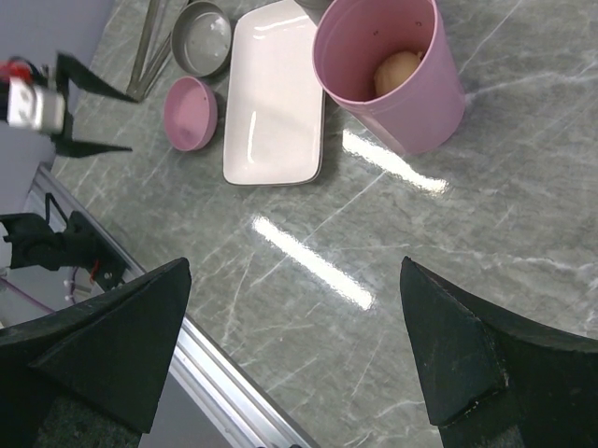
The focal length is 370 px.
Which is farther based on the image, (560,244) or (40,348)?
(560,244)

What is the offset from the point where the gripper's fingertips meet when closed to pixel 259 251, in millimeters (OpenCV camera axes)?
(-59, 22, 362)

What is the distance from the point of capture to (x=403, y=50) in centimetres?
38.6

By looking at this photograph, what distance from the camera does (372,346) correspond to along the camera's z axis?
1.381ft

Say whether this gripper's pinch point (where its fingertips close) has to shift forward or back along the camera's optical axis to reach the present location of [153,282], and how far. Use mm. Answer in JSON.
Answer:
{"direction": "back", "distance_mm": 34}

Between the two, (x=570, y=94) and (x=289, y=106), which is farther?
(x=289, y=106)

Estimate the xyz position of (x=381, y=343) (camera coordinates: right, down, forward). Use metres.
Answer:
(0.086, 0.137, 0.416)

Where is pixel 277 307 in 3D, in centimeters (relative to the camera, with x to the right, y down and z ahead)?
(-3.8, 11.4, 48.9)

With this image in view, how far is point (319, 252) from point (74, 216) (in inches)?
21.66

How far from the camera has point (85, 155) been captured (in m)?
0.49

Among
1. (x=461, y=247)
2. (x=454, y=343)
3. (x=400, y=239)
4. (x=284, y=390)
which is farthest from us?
(x=284, y=390)

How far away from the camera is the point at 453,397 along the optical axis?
94mm

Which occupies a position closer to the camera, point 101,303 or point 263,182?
point 101,303

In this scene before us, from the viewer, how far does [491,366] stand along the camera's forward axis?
0.07m

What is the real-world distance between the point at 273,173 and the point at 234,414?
337 mm

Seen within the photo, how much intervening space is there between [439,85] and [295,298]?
30.1 cm

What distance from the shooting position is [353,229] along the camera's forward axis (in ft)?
1.46

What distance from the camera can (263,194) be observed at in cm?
51.6

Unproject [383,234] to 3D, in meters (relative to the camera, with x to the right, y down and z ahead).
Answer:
(0.090, 0.015, 0.427)

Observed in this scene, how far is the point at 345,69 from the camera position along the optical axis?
0.36m

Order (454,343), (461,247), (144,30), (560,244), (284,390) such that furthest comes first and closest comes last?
(144,30) → (284,390) → (461,247) → (560,244) → (454,343)

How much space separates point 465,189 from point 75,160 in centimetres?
76.1

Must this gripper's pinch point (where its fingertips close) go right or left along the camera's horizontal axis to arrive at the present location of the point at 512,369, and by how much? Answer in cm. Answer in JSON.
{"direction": "right", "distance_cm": 4.3}

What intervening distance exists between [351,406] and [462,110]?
0.35 m

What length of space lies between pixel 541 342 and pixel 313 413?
439 mm

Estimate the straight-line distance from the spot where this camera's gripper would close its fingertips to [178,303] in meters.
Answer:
0.04

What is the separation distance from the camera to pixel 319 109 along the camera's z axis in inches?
17.76
